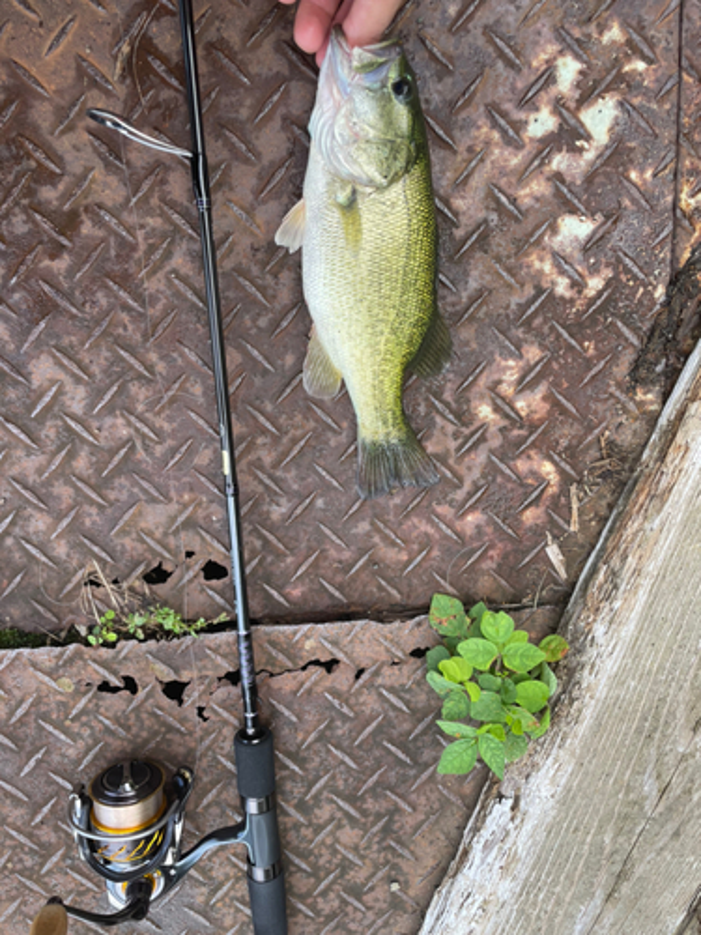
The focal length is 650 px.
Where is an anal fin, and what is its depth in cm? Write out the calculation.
Pixel: (320, 371)
Opposite edges: (313, 328), (326, 399)
Apparent span = √((326 − 313)² + (399 − 328)²) = 72 px
True span ≈ 4.2 cm
Depth = focal length × true span ÷ apparent span = 650 × 4.2 ÷ 72 = 37.9 cm
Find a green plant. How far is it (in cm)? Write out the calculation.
Pixel: (488, 685)
Opposite edges: (477, 604), (500, 778)
Apparent span = √((500 − 477)² + (778 − 604)²) = 176 px
True span ≈ 10.5 cm
Depth = focal length × true span ÷ apparent span = 650 × 10.5 ÷ 176 = 38.8 cm
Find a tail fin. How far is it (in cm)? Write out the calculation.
Pixel: (393, 466)
Opposite edges: (357, 470), (430, 460)
Apparent span = √((430 − 357)² + (470 − 460)²) = 74 px
True span ≈ 4.3 cm
Depth = focal length × true span ÷ apparent span = 650 × 4.3 ÷ 74 = 37.8 cm
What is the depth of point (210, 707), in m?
0.413
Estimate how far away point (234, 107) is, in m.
0.365
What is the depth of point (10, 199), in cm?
36.7
